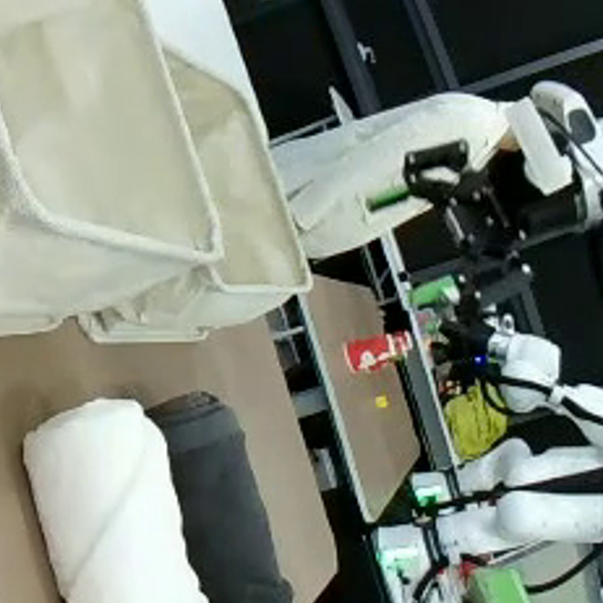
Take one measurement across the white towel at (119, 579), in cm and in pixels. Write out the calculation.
Actual size ≈ 7.5 cm
Endpoints: (63, 595), (186, 561)
Apparent size = √((186 - 63)² + (595 - 561)²) = 128 px
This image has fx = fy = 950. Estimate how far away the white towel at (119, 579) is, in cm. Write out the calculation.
Depth = focal length × actual size / apparent size = 950 × 7.5 / 128 = 55.7 cm
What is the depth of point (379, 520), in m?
2.15
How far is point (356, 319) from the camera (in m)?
2.53
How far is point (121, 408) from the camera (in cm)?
55.7
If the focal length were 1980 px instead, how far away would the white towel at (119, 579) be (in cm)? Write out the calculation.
Depth = focal length × actual size / apparent size = 1980 × 7.5 / 128 = 116.0 cm
